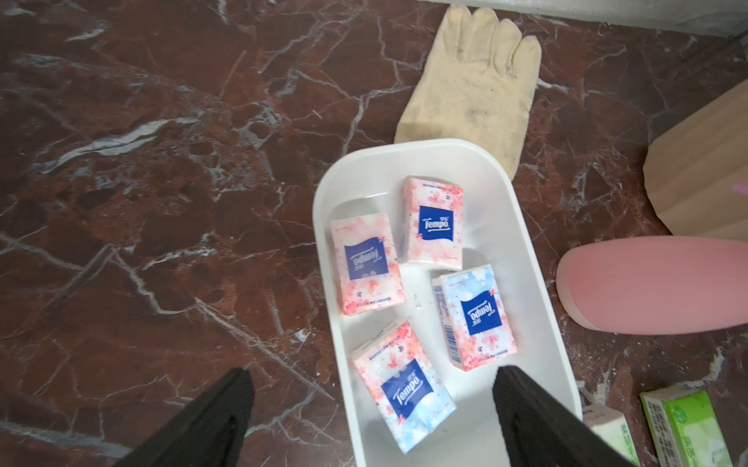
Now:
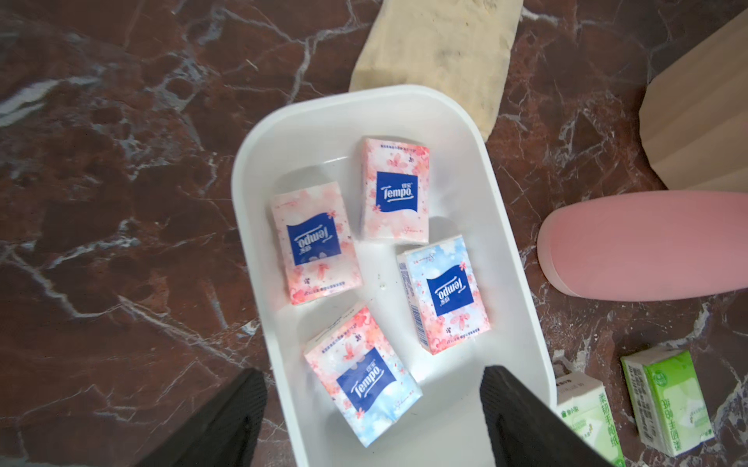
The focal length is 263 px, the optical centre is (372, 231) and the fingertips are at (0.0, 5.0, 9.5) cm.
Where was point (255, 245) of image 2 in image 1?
[324, 259]
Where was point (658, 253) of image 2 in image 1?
[669, 289]
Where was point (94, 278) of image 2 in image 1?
[177, 280]
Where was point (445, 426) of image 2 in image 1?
[475, 443]
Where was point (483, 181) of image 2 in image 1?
[512, 218]
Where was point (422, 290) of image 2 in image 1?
[456, 311]
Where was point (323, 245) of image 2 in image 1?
[373, 264]
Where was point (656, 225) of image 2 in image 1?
[665, 264]
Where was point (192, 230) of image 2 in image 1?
[260, 245]
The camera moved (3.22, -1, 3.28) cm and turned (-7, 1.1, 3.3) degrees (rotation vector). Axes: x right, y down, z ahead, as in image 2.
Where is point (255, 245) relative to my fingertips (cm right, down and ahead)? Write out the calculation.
Match in image 1: (324, 259)
Lens distortion: small
With the camera's turn undone = (324, 259) rotated by (7, -1.1, -3.3) degrees = (320, 230)
Shift in x = 320 - 255 = 65 px
Pixels from centre = 320 - 372 = -52 px
Depth = (focal length * move right - pixels from centre * move ahead) / shift = (263 * 3.22 - (-52) * 3.28) / 65 = (846.86 - (-170.56)) / 65 = 1017.42 / 65 = 15.7 cm
Right of the camera = (x - centre x) * depth / focal length = (255 - 372) * 15.7 / 263 = -7.0 cm
Down from the camera = (y - centre y) * depth / focal length = (245 - 231) * 15.7 / 263 = 0.8 cm
From the fingertips = (right, down, depth) - fingertips = (-7.0, 0.8, 15.7) - (0.0, 5.0, 9.5) = (-7.0, -4.2, 6.2) cm
If I closed now, would that point be between the fingertips? no
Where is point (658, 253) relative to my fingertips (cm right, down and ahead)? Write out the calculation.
Match in image 1: (669, 289)
Lens distortion: small, but non-square pixels can throw off triangulation
Estimated depth ≈ 17.0 cm
Right of the camera ≈ 18.6 cm
Down from the camera ≈ 1.3 cm
From the fingertips = (right, down, depth) - fingertips = (18.6, 1.3, 17.0) - (0.0, 5.0, 9.5) = (18.6, -3.7, 7.5) cm
If I closed now, would that point be between the fingertips? no
